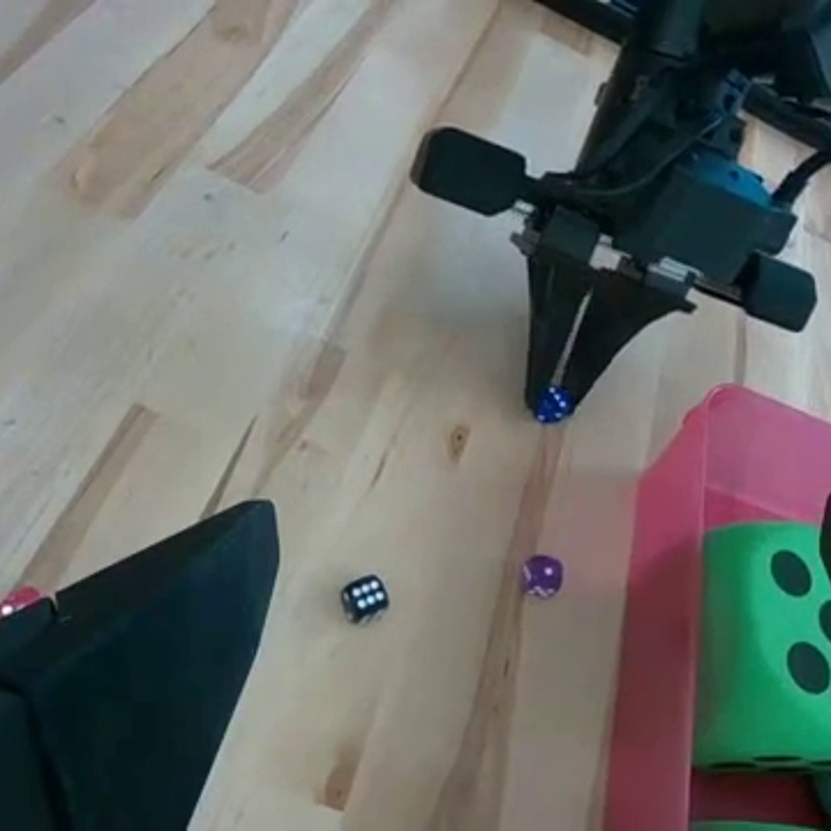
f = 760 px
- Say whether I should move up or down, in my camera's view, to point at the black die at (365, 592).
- Down, in the camera frame.
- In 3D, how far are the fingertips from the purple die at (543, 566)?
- roughly 207 millimetres
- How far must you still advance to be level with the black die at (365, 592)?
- Close to 142 millimetres.
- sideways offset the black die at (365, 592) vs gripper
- My estimate is 59 millimetres to the left.
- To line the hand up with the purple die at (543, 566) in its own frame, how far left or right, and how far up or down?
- Shift 9 millimetres to the right and 112 millimetres down.
